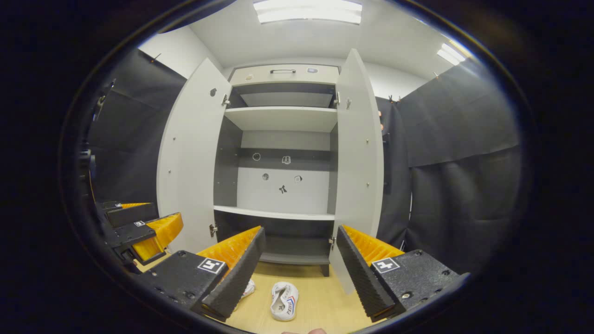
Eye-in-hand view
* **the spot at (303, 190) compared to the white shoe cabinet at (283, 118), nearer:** The white shoe cabinet at (283, 118).
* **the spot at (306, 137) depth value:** 789 mm.
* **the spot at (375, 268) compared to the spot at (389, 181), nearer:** The spot at (375, 268).
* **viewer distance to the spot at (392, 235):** 955 mm.
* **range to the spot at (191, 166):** 375 mm.
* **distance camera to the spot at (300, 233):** 692 mm.
